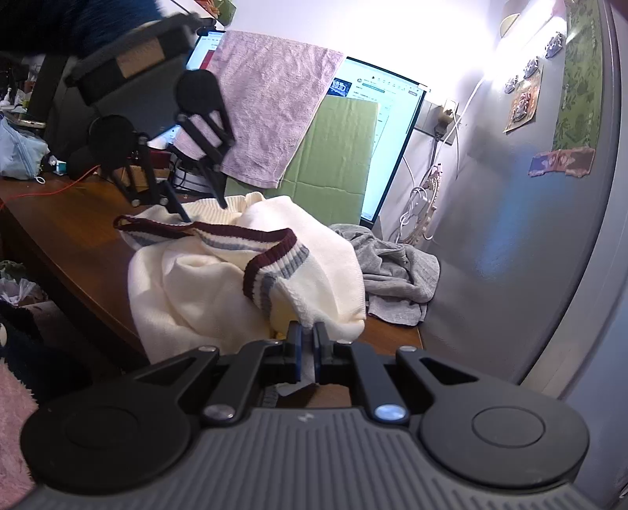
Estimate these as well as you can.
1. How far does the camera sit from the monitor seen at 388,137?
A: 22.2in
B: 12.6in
A
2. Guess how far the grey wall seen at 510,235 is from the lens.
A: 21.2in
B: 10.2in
B
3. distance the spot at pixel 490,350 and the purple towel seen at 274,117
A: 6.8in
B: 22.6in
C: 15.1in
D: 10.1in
B
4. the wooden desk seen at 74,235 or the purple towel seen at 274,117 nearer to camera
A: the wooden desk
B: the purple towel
A
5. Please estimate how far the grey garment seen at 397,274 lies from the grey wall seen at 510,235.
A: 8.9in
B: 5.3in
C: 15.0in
A
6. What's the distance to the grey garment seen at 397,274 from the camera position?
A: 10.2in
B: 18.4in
B
